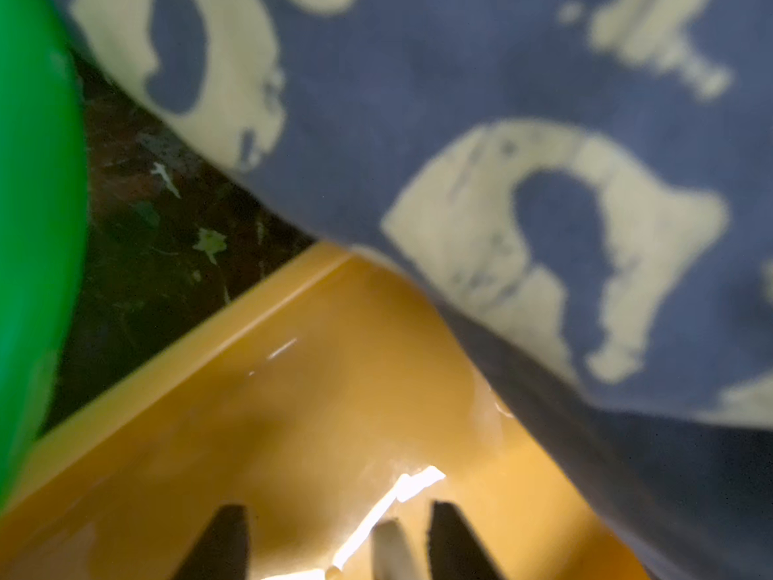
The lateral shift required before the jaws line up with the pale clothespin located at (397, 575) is 1.2 cm right.
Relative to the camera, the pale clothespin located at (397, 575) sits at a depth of 8.7 cm.
